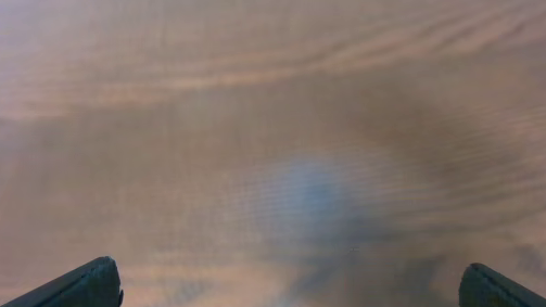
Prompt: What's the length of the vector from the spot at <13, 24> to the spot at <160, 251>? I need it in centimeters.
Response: About 39.0 cm.

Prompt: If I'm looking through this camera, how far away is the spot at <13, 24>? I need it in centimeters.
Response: The depth is 45.3 cm.

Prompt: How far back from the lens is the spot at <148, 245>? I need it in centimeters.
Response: I'd say 26.0 cm.

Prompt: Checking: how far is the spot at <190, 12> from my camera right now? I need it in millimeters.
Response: Approximately 406 mm.

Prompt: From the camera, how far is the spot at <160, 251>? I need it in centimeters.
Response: Roughly 25.6 cm from the viewpoint.

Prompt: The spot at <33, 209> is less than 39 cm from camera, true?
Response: yes

